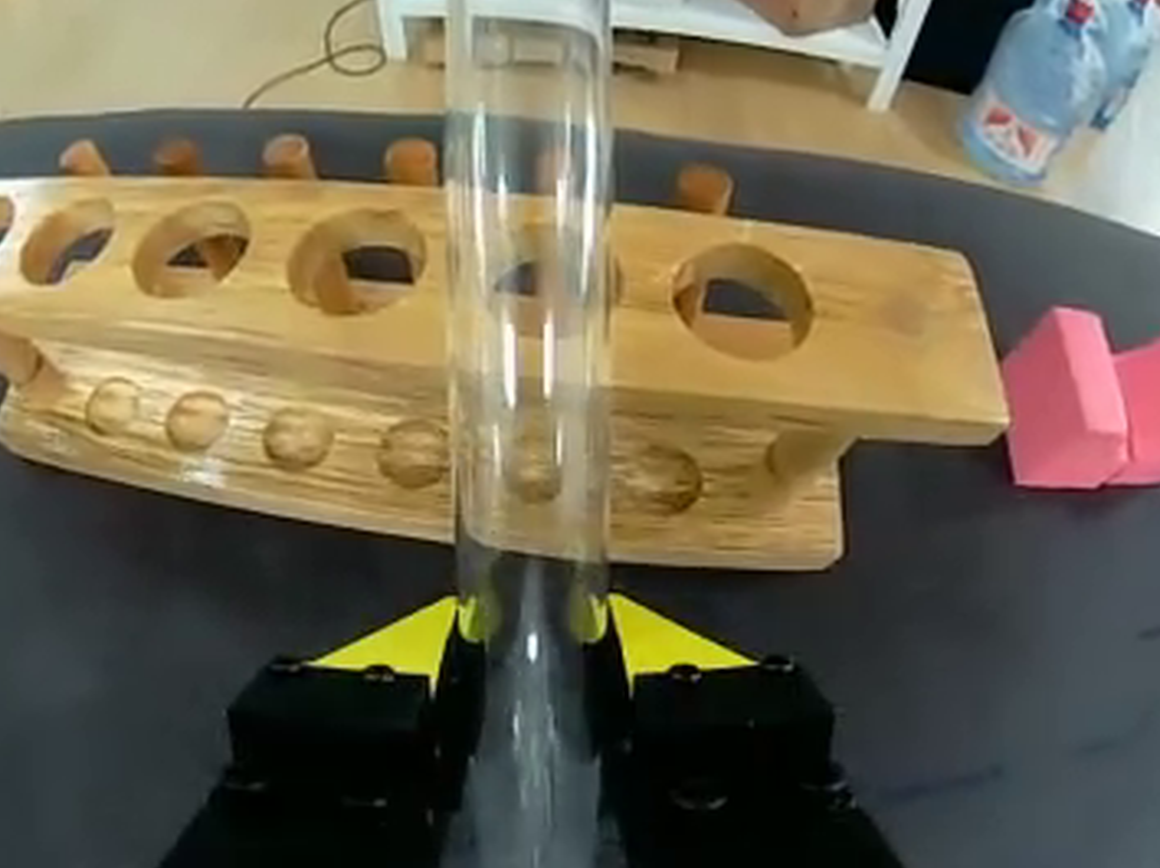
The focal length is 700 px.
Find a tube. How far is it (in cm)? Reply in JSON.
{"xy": [525, 57], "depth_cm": 8.8}
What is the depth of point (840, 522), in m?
0.155
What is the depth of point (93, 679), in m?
0.137
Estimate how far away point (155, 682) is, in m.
0.140
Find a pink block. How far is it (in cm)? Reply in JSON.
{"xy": [1066, 440], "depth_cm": 15.6}
